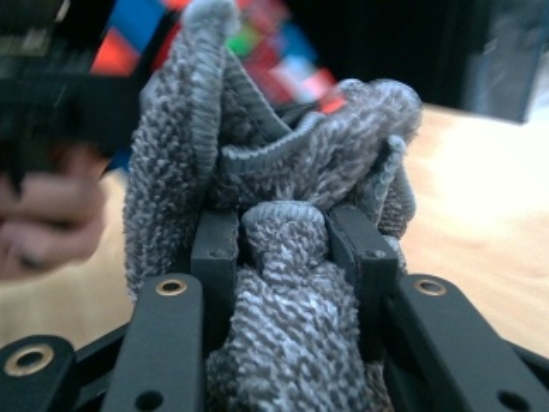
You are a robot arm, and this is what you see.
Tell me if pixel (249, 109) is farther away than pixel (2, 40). No.
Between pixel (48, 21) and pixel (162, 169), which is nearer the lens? Pixel (162, 169).
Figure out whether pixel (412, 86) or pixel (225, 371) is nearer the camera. Pixel (225, 371).
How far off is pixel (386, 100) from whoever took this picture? Approx. 97 millimeters.
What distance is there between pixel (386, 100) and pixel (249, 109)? Approx. 37 millimeters.
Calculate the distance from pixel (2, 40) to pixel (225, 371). Approx. 179 millimeters.
